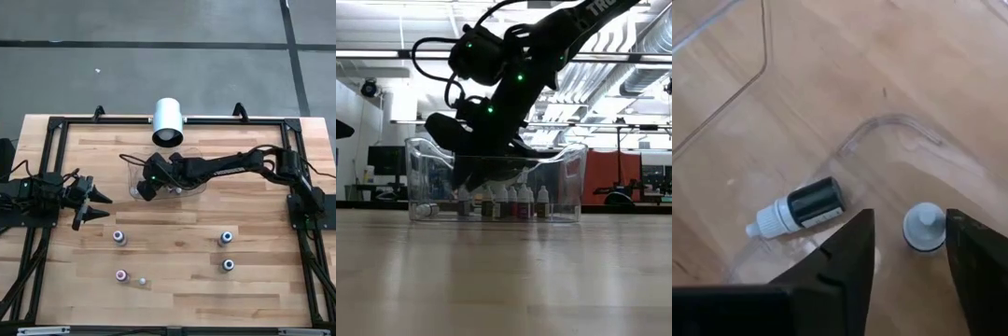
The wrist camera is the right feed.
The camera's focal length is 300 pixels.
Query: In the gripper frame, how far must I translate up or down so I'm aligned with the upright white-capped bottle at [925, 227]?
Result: A correction of 0.005 m down.
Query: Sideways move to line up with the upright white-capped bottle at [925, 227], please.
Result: Just about 0.005 m to the right.
